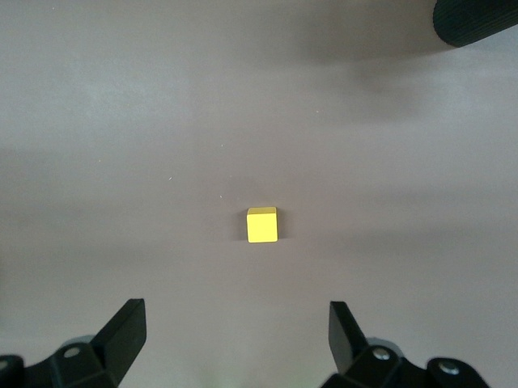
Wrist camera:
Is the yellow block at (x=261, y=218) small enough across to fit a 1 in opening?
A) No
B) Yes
A)

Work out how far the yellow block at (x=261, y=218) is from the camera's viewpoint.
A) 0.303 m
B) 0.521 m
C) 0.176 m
B)

